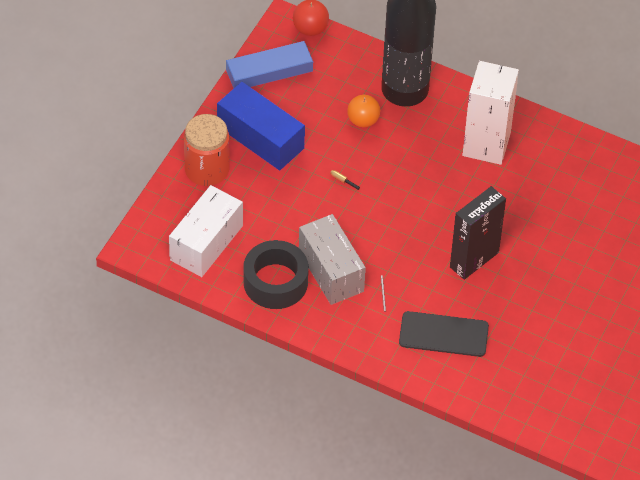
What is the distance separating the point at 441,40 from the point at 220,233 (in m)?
1.661

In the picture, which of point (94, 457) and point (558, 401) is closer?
point (558, 401)

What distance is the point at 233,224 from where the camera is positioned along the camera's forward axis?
4693 mm

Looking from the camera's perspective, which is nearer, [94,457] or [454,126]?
[454,126]

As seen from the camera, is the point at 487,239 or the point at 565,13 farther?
the point at 565,13

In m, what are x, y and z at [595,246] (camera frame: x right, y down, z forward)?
(0.488, 0.012, 4.733)

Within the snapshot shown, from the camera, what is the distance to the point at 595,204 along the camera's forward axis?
478.6 cm

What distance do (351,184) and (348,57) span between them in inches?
11.80

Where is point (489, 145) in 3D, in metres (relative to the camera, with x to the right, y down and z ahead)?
(0.304, -0.169, 4.796)

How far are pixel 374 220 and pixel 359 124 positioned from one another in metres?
0.199

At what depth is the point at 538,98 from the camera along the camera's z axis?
6096mm

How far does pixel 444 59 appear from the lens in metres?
6.156

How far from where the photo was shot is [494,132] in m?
4.762

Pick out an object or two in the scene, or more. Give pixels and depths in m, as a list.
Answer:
- jar [206,150]: 4.703 m

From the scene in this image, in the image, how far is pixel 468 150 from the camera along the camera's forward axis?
482.4 cm

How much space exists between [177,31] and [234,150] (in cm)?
139.6

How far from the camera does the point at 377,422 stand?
5.587 meters

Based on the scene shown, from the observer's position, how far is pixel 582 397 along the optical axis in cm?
455.0
